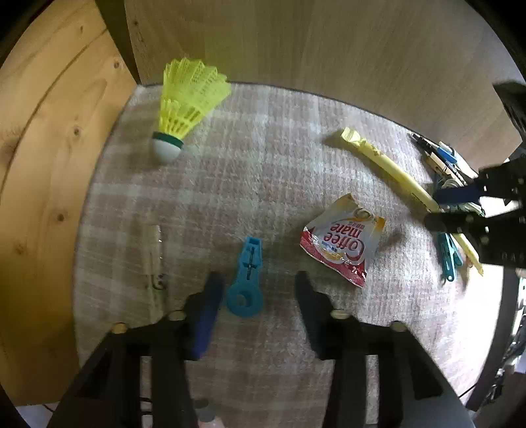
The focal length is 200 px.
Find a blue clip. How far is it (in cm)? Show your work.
Position in the image: (243, 295)
Edges: (242, 249), (245, 317)
Span in the image = sqrt((245 - 242)^2 + (317 - 249)^2) = 68 px
True span: about 3.7 cm
Depth = focal length * true span / span in the image = 200 * 3.7 / 68 = 10.9 cm
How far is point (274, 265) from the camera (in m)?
0.11
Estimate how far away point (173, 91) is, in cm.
9.8
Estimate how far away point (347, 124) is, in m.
0.14
